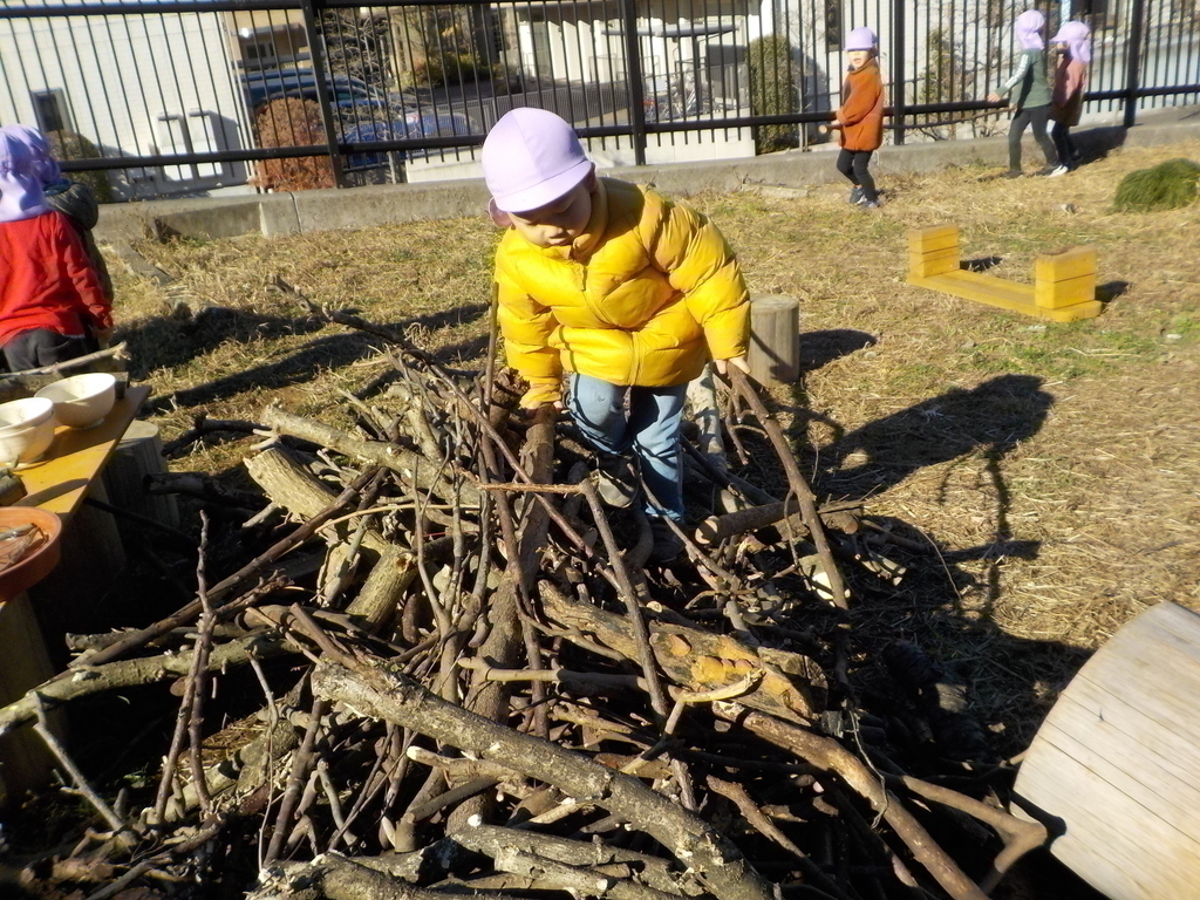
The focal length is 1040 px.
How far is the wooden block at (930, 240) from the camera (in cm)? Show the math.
Opposite edges: (908, 241), (958, 235)
Physical span ≈ 34.1 cm
Apparent span = √((958 − 908)² + (241 − 235)²) = 50 px
Depth = focal length × physical span / apparent span = 1040 × 34.1 / 50 = 709.3 cm
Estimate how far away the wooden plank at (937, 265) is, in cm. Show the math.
Opposite edges: (909, 269), (959, 258)
Physical span ≈ 35.1 cm
Apparent span = √((959 − 909)² + (269 − 258)²) = 51 px
Depth = focal length × physical span / apparent span = 1040 × 35.1 / 51 = 715.8 cm
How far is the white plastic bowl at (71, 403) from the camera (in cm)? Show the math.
Opposite edges: (35, 395), (116, 383)
Physical span ≈ 28.6 cm
Apparent span = √((116 − 35)² + (395 − 383)²) = 82 px
Depth = focal length × physical span / apparent span = 1040 × 28.6 / 82 = 362.7 cm
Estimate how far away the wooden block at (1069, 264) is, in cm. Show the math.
Opposite edges: (1035, 271), (1096, 257)
Physical span ≈ 36.8 cm
Apparent span = √((1096 − 1035)² + (271 − 257)²) = 63 px
Depth = focal length × physical span / apparent span = 1040 × 36.8 / 63 = 607.5 cm
